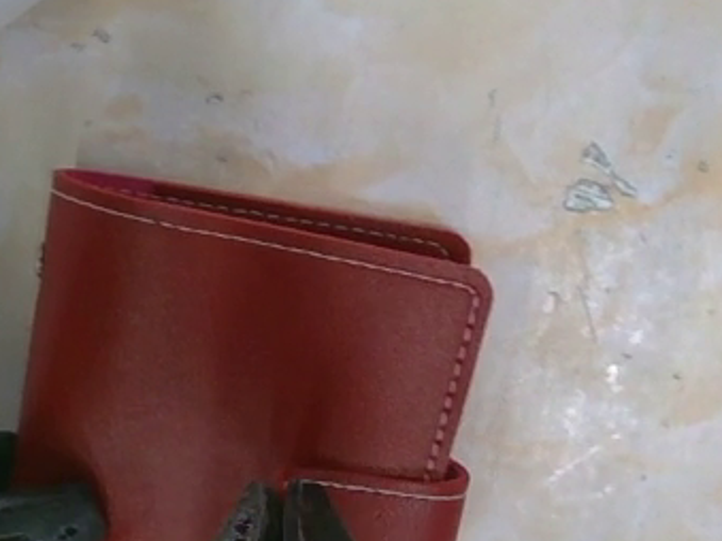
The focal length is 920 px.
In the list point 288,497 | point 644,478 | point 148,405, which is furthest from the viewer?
point 644,478

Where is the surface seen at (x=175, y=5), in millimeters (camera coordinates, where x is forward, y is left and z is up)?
(163, 32, 45)

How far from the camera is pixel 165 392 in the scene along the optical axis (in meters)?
0.153

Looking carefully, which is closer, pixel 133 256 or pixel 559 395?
pixel 133 256

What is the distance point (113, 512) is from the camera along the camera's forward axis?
0.156 m

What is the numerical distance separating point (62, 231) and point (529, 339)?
0.085 meters

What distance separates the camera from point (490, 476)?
0.174 m

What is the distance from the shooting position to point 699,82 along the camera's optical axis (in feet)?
0.541

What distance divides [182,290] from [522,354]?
6.4cm

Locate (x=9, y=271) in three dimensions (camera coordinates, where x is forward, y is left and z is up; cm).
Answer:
(16.8, 6.5, 0.0)

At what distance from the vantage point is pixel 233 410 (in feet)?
0.502

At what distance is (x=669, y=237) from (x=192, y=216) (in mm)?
84

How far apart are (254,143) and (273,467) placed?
0.057 metres

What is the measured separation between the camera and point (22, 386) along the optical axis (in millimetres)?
171

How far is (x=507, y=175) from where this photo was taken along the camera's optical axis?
16.7 cm

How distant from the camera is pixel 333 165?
166mm

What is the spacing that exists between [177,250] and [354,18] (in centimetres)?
5.1

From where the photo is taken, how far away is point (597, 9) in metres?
0.163

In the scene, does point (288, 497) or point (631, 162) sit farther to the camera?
point (631, 162)

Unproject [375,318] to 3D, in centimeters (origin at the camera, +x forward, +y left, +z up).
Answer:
(15.1, -0.2, -0.8)

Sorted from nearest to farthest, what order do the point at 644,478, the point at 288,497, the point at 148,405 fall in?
the point at 288,497, the point at 148,405, the point at 644,478

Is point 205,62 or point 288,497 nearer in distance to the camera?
point 288,497

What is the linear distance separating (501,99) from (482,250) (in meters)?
0.026
